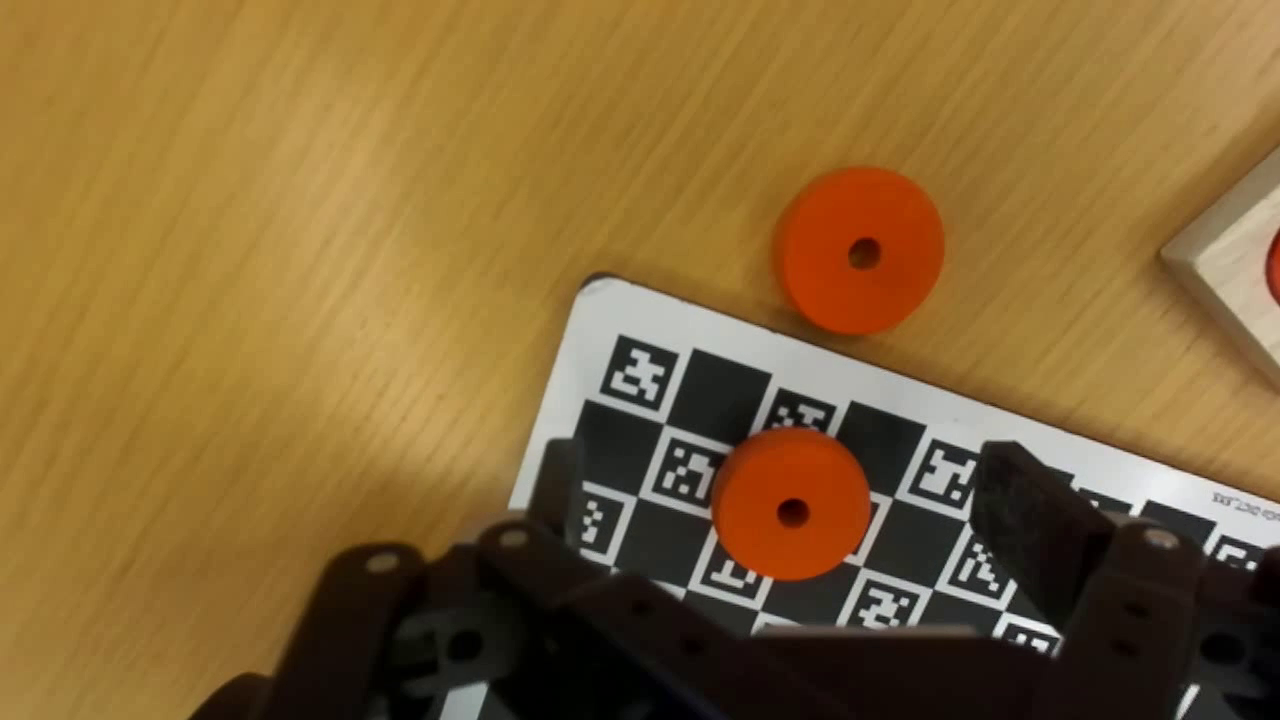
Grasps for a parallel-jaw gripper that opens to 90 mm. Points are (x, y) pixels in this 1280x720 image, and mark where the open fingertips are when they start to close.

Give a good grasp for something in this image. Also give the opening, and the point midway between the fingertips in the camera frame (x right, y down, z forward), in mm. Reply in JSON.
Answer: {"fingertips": [[706, 293], [1005, 207]], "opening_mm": 69, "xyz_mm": [48, -26, 168]}

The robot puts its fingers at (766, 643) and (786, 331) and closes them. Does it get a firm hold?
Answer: Yes

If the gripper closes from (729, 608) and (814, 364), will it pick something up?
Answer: Yes

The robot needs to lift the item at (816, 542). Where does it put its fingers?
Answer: [[674, 545], [900, 447]]

